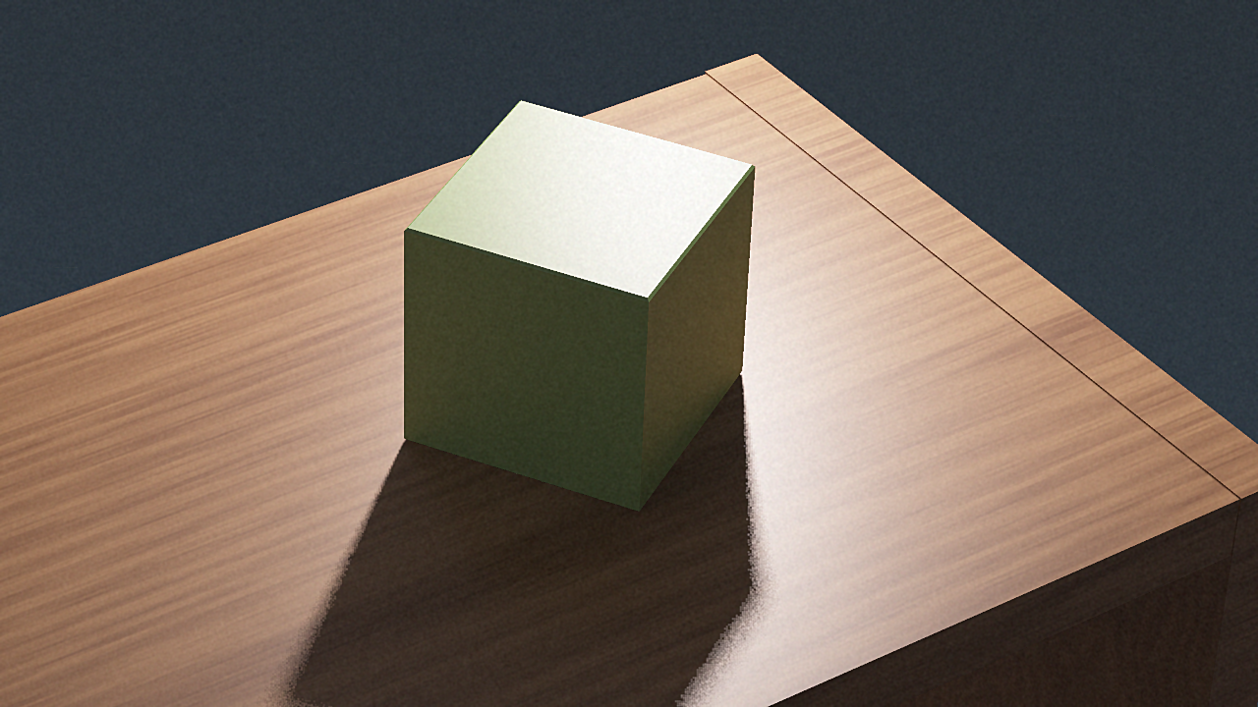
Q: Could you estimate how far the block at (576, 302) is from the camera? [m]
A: 0.84 metres
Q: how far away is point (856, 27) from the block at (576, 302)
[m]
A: 2.31 metres
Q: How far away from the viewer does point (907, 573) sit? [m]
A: 0.85 metres
